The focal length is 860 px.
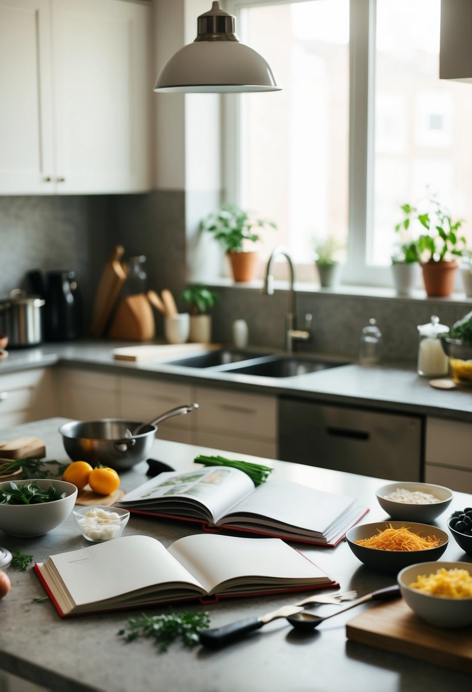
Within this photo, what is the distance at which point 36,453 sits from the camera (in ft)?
7.32

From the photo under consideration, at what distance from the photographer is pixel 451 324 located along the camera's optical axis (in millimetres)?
3471

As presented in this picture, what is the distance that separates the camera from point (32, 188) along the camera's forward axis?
368 cm

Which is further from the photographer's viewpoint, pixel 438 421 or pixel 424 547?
pixel 438 421

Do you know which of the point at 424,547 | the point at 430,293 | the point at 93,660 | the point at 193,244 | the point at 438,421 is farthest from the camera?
the point at 193,244

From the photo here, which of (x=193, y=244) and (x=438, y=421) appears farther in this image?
(x=193, y=244)

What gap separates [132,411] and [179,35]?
69.7 inches

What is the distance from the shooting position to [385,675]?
3.97 feet

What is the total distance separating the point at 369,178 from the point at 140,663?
2925 mm

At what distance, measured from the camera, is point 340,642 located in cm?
131

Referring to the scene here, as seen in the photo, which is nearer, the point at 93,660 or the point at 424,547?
the point at 93,660

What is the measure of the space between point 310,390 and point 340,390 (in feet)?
0.35

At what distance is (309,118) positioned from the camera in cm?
402

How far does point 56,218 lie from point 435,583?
334 cm

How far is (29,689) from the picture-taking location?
2316 mm

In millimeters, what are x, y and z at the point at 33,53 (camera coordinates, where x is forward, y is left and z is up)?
(3586, 843, 1219)

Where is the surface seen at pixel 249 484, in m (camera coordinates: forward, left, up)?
(1.97, -0.03, -0.32)

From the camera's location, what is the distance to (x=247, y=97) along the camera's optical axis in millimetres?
4223

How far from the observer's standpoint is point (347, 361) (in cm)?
364

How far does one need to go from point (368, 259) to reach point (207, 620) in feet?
9.03

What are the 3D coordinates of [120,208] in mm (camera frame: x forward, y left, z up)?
(4449, 594, 710)

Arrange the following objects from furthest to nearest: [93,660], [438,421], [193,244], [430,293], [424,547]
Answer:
[193,244]
[430,293]
[438,421]
[424,547]
[93,660]

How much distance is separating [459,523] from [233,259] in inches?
102
